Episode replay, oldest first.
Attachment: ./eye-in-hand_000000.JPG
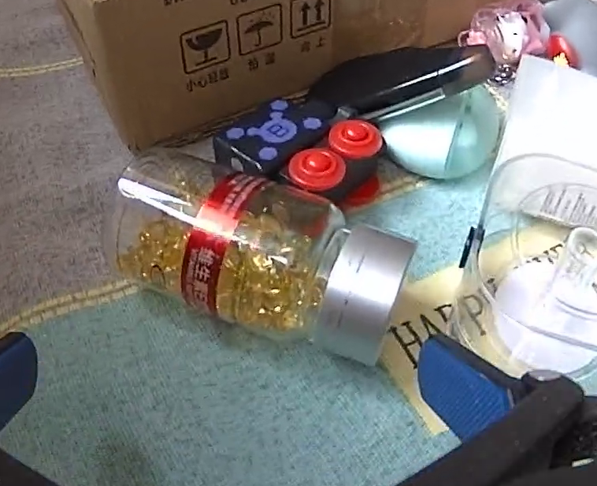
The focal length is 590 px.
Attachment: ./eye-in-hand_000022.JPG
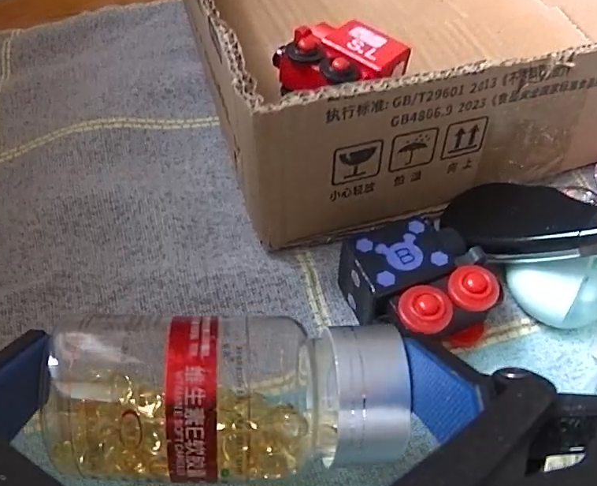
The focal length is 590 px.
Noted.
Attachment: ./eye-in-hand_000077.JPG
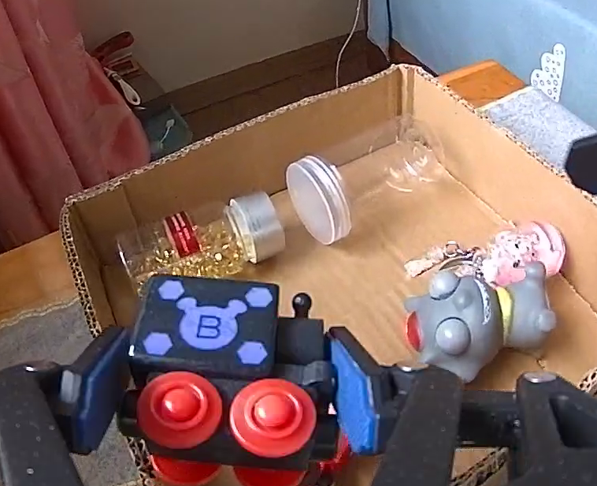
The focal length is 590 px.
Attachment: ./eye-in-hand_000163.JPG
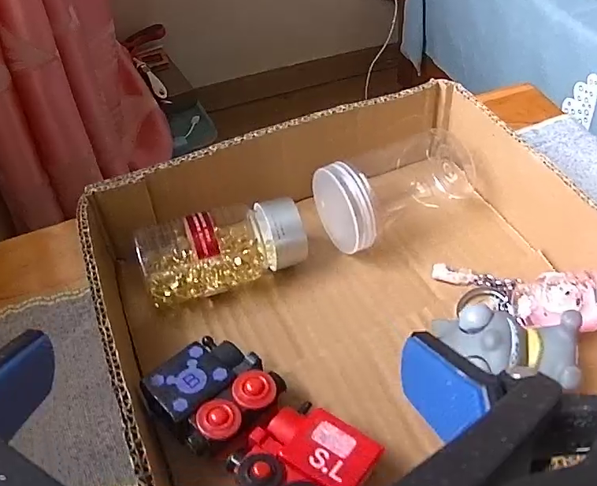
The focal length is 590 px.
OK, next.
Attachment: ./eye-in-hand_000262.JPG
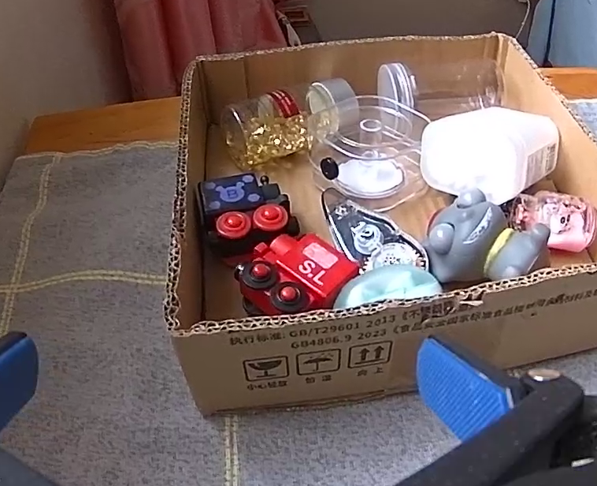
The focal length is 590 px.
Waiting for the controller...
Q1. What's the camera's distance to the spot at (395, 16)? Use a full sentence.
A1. Relative to the camera, the spot at (395, 16) sits at a depth of 56.3in.

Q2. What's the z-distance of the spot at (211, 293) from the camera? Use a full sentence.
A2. From where the picture was taken, the spot at (211, 293) is about 13.0in away.

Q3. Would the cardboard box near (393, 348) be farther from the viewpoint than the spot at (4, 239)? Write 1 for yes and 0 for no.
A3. 0

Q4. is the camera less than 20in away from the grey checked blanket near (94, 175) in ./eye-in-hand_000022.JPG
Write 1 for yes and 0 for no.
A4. 1

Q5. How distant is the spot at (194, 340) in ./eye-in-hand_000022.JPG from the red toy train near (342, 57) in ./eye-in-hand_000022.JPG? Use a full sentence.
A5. The red toy train near (342, 57) in ./eye-in-hand_000022.JPG and the spot at (194, 340) in ./eye-in-hand_000022.JPG sit about 7.1in from each other.

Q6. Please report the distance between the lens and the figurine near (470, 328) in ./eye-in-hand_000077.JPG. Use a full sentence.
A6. The distance between the lens and the figurine near (470, 328) in ./eye-in-hand_000077.JPG is 10.5in.

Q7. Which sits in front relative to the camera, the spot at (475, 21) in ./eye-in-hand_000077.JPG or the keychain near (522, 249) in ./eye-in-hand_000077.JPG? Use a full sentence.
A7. Between the keychain near (522, 249) in ./eye-in-hand_000077.JPG and the spot at (475, 21) in ./eye-in-hand_000077.JPG, the nearer to the camera turns out to be the keychain near (522, 249) in ./eye-in-hand_000077.JPG.

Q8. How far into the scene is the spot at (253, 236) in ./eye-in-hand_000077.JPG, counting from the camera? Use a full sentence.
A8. Looking through the camera, the spot at (253, 236) in ./eye-in-hand_000077.JPG is about 13.0in away.

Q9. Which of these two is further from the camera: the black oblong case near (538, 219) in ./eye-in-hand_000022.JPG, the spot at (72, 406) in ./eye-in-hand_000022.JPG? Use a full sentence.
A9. Between the black oblong case near (538, 219) in ./eye-in-hand_000022.JPG and the spot at (72, 406) in ./eye-in-hand_000022.JPG, the more distant from the lens is the black oblong case near (538, 219) in ./eye-in-hand_000022.JPG.

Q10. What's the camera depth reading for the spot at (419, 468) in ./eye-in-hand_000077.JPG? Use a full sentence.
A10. From where the picture was taken, the spot at (419, 468) in ./eye-in-hand_000077.JPG is about 2.9in away.

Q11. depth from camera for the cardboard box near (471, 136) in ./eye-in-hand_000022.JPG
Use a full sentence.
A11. The z-distance from the camera to the cardboard box near (471, 136) in ./eye-in-hand_000022.JPG is 9.0in.

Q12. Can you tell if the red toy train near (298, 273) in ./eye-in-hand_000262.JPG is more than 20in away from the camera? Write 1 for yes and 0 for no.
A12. 0

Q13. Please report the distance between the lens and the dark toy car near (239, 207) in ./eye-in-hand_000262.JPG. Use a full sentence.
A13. In camera coordinates, the dark toy car near (239, 207) in ./eye-in-hand_000262.JPG has a depth of 13.2in.

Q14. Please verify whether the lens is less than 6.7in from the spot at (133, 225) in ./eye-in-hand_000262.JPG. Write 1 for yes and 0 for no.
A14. 0

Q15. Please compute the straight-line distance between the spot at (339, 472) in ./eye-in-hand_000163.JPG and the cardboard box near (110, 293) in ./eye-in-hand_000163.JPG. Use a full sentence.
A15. Measured in 3D, the distance from the spot at (339, 472) in ./eye-in-hand_000163.JPG to the cardboard box near (110, 293) in ./eye-in-hand_000163.JPG is 5.6in.

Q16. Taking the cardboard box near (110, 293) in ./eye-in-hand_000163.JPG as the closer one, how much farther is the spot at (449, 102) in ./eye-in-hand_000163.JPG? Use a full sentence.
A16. Compared with the cardboard box near (110, 293) in ./eye-in-hand_000163.JPG, the spot at (449, 102) in ./eye-in-hand_000163.JPG is farther from the lens by 3.7in.

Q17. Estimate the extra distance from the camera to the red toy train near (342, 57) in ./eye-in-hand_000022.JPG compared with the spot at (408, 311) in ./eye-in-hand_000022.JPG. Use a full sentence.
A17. How much farther the red toy train near (342, 57) in ./eye-in-hand_000022.JPG is than the spot at (408, 311) in ./eye-in-hand_000022.JPG from the camera: 2.5in.

